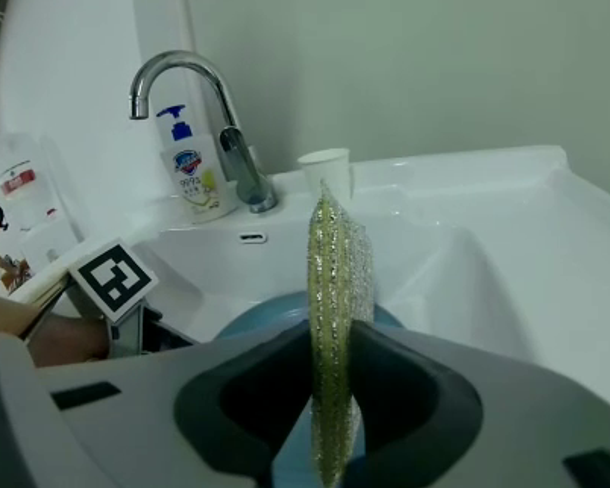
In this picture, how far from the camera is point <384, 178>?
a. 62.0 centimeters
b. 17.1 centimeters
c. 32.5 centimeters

c

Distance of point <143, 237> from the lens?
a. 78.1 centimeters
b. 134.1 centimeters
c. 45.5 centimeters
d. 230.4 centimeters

c

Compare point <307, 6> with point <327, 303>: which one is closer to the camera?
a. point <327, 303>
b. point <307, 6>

a

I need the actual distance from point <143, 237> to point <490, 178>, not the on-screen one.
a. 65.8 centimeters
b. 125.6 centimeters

a

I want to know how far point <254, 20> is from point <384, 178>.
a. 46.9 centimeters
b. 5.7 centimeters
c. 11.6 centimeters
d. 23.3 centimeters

a

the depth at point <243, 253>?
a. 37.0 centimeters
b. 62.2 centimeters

a

